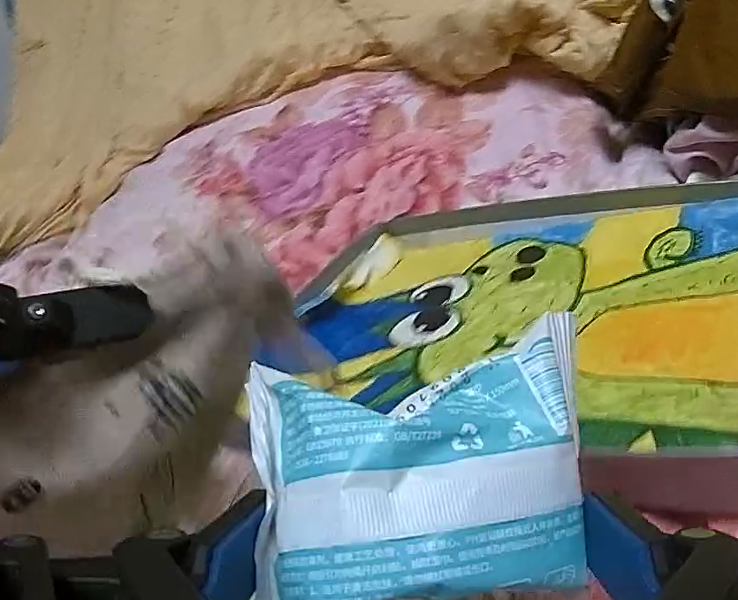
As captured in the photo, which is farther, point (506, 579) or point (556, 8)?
point (556, 8)

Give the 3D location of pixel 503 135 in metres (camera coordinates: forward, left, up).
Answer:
(0.636, -0.132, 0.166)

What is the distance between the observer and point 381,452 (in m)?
0.13

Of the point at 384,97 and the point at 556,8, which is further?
the point at 384,97

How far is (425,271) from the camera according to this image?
0.54m

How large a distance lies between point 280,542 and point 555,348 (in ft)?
0.24

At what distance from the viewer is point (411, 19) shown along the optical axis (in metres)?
0.66

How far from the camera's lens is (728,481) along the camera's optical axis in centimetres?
21.5

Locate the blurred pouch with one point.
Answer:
(95,429)

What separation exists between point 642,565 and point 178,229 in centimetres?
66.7

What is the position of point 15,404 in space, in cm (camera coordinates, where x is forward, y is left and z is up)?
(17.7, 10.8, -3.0)

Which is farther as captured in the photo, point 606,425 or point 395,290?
point 395,290

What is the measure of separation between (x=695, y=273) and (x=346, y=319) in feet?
0.89

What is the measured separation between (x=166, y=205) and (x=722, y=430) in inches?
24.96

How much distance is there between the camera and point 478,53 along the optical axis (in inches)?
24.68

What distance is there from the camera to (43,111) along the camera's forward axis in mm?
1014

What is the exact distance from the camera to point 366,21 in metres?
0.73

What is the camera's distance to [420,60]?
2.179 ft
